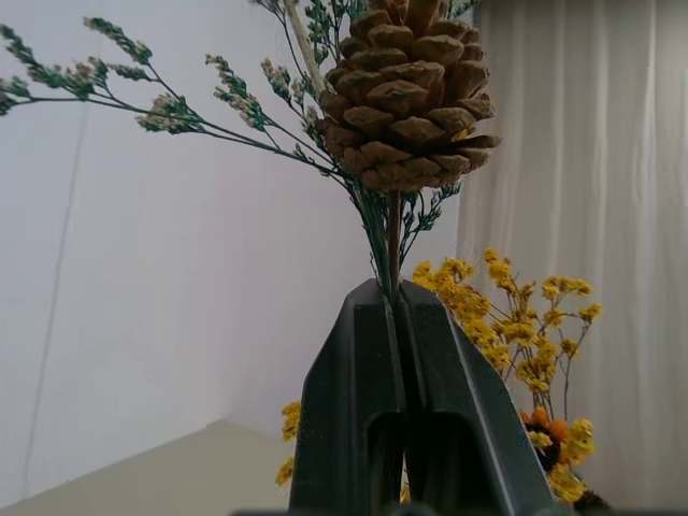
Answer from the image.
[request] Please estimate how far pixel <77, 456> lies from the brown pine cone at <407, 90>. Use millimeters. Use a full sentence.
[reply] A string stretched from pixel <77, 456> to the brown pine cone at <407, 90> would measure 650mm.
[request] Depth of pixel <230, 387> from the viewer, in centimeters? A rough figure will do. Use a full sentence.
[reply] Pixel <230, 387> sits 84cm from the camera.
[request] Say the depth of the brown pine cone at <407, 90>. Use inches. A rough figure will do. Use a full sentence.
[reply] The brown pine cone at <407, 90> is at a depth of 3in.
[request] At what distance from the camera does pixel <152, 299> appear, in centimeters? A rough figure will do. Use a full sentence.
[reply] The depth of pixel <152, 299> is 64cm.
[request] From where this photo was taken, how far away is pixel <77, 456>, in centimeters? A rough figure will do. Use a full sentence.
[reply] Pixel <77, 456> is at a depth of 54cm.
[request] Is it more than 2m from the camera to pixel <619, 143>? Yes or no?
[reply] No.
